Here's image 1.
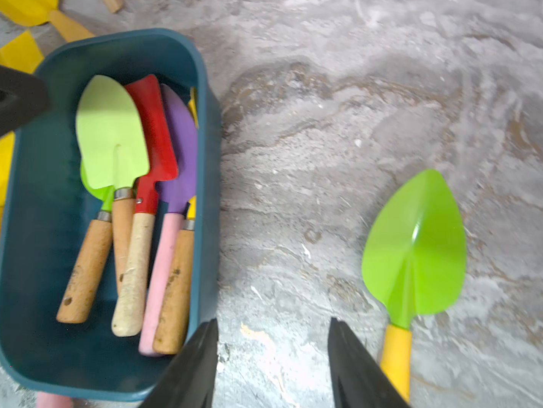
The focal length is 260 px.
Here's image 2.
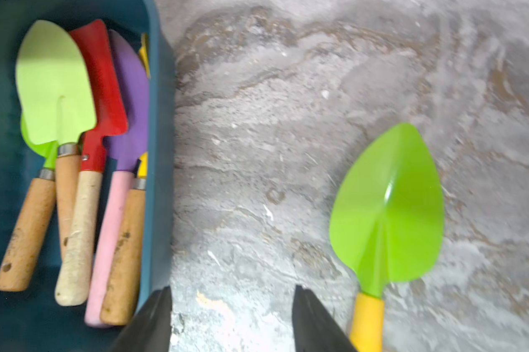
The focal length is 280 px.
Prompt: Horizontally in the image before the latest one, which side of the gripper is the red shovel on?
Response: left

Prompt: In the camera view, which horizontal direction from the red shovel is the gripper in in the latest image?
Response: right

